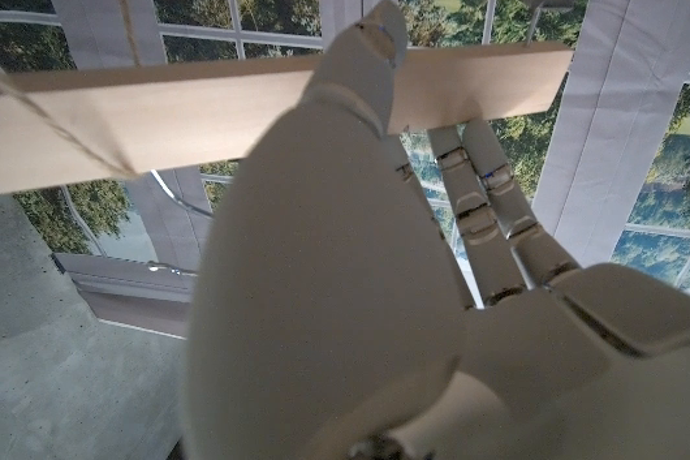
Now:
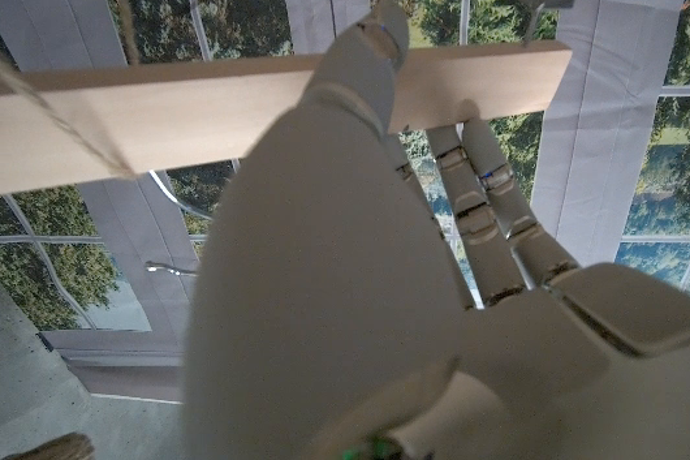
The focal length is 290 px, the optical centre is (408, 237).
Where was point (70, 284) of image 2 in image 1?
[84, 210]
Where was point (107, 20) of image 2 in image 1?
out of view
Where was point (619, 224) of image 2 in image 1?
[624, 211]
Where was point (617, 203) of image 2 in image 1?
[626, 190]
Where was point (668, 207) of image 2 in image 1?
[676, 200]
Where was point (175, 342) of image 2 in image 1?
[180, 279]
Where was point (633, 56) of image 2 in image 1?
[664, 37]
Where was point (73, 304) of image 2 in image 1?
[86, 229]
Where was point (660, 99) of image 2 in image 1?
[685, 86]
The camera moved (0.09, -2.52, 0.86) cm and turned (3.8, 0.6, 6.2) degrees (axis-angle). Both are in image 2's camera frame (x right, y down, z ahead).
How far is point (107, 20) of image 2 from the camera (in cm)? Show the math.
In image 1: out of view, so can't triangulate
Estimated depth: about 37.3 cm
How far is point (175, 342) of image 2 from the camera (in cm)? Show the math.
In image 1: (180, 279)
Lens distortion: small, but non-square pixels can throw off triangulation
Estimated depth: about 61.1 cm
